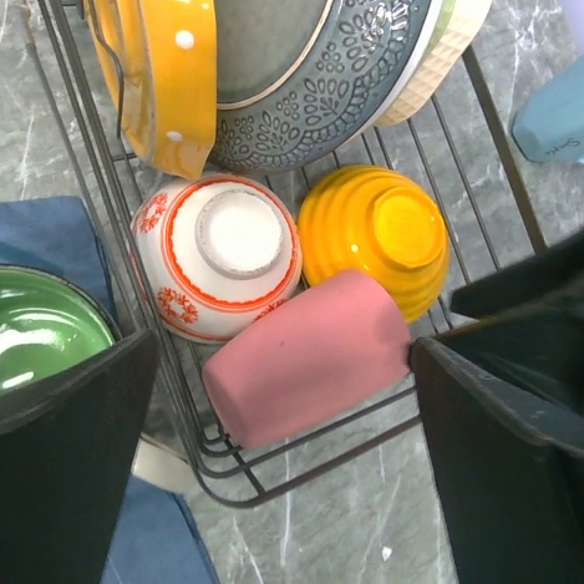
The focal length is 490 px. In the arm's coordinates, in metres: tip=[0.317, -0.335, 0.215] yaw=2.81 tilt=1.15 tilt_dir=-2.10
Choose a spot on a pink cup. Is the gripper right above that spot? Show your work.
Pink cup: at (320, 354)
Going straight down, the gripper lands at: (205, 367)
Offset right in the image ≈ 0.055 m
Offset up in the image ≈ 0.007 m
Image right, in the arm's axes = (cos(yaw), sin(yaw)) = (cos(2.81), sin(2.81)) = (-0.946, 0.326)
Image up, in the arm's axes = (-sin(yaw), cos(yaw)) = (-0.326, -0.946)
Move = offset right * image right + offset up * image up = 0.055 * (-0.946, 0.326) + 0.007 * (-0.326, -0.946) = (-0.054, 0.011) m
New position = tip + move = (0.317, -0.335) + (-0.054, 0.011) = (0.263, -0.324) m
Length of the move = sqrt((-0.054)^2 + 0.011^2) = 0.055 m
Lined up (within 0.02 m)? 0.055 >= 0.02, so no
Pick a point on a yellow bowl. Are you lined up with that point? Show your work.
Yellow bowl: at (370, 222)
Going straight down, the gripper lands at: (205, 367)
Offset right in the image ≈ 0.107 m
Offset up in the image ≈ 0.099 m
Image right, in the arm's axes = (cos(yaw), sin(yaw)) = (cos(2.81), sin(2.81)) = (-0.946, 0.326)
Image up, in the arm's axes = (-sin(yaw), cos(yaw)) = (-0.326, -0.946)
Move = offset right * image right + offset up * image up = 0.107 * (-0.946, 0.326) + 0.099 * (-0.326, -0.946) = (-0.133, -0.059) m
New position = tip + move = (0.317, -0.335) + (-0.133, -0.059) = (0.184, -0.394) m
Length of the move = sqrt((-0.133)^2 + (-0.059)^2) = 0.145 m
Lined up (within 0.02 m)? 0.145 >= 0.02, so no
